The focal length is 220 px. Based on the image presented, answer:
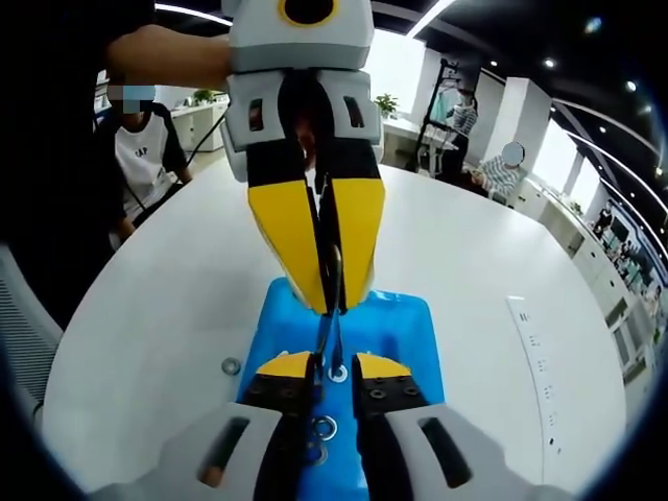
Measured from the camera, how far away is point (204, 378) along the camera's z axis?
0.133 m

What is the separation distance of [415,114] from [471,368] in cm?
417.0

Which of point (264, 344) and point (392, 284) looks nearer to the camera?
point (264, 344)

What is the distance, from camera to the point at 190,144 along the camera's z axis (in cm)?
250.8

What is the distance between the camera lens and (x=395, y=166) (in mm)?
2468

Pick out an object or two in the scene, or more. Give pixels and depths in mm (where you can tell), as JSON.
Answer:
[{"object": "thin metal tweezers", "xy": [336, 280], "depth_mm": 73}, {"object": "washer", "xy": [336, 372]}]

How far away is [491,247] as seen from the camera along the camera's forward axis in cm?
35.6

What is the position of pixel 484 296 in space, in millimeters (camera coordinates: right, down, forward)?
(209, 58, 253)

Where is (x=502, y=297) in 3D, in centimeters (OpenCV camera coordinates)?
(25.0, 6.4, 25.6)

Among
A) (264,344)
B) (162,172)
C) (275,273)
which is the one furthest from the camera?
(162,172)

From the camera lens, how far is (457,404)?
144 mm

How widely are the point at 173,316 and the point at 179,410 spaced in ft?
0.300

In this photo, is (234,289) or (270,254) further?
(270,254)

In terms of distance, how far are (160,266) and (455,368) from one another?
34.1 centimetres

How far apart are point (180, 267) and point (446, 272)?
0.338m

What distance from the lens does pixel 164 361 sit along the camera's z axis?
0.130 metres

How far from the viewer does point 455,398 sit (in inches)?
5.85

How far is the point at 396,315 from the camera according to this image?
0.570ft
